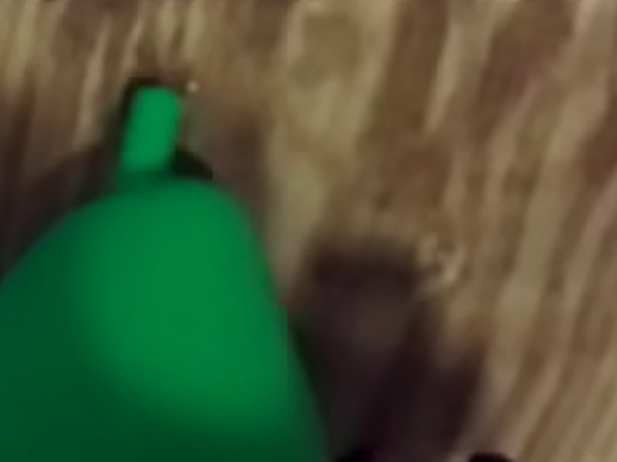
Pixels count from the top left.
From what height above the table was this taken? It's 14.5 cm up.
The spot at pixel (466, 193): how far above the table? Its height is 0.0 cm.
